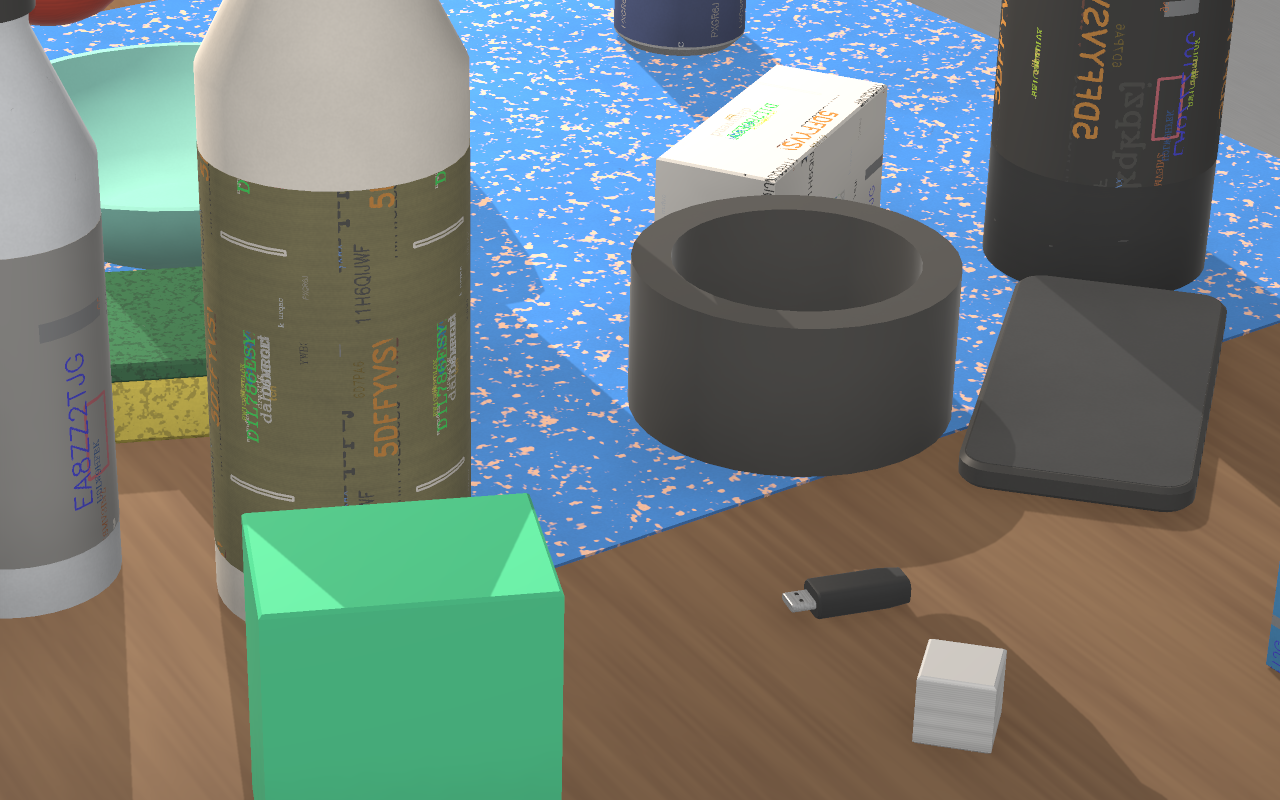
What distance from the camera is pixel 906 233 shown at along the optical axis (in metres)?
0.93

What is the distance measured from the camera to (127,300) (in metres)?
0.93

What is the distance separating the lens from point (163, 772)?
2.445 ft

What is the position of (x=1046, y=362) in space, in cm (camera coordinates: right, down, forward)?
(12.7, -1.2, 94.5)

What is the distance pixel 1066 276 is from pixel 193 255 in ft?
0.94

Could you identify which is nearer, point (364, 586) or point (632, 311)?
point (364, 586)

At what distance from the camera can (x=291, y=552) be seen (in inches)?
27.08

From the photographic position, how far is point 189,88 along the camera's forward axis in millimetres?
1092

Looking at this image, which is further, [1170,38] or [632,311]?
[1170,38]

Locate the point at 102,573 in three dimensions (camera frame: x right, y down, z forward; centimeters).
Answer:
(-14.6, 4.7, 82.1)

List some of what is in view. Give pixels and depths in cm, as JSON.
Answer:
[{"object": "phone", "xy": [1097, 394], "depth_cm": 92.5}, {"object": "plug", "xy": [851, 593], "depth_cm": 81.7}]

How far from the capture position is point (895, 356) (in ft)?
2.89

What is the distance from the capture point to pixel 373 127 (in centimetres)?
73.8

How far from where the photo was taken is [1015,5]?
0.99 metres

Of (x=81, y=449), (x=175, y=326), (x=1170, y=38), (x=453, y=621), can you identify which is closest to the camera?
(x=453, y=621)

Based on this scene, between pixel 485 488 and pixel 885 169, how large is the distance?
0.29m

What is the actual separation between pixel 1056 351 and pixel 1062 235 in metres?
0.07

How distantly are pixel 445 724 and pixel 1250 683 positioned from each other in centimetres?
23.2
